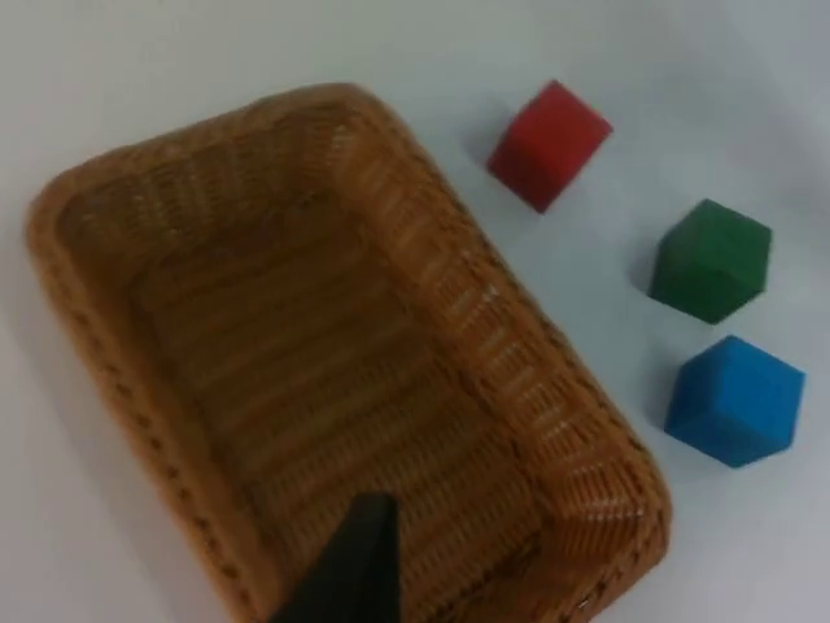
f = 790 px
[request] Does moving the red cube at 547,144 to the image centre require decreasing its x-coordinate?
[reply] Yes
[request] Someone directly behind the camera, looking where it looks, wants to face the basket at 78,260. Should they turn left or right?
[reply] Left
